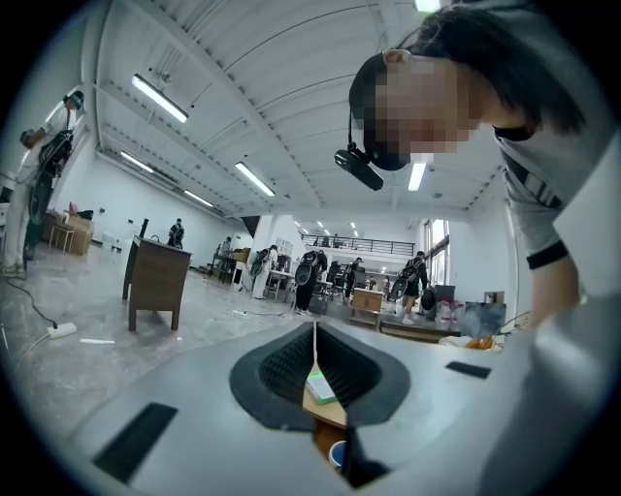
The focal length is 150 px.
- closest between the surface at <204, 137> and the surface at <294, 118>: The surface at <294, 118>
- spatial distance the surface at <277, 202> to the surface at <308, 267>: 2.68 meters
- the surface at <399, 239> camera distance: 5.59 meters
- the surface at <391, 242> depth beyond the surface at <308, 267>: 2.71 meters
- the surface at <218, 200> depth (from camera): 4.65 meters
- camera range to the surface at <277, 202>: 4.53 meters
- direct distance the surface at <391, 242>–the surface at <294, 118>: 5.57 meters
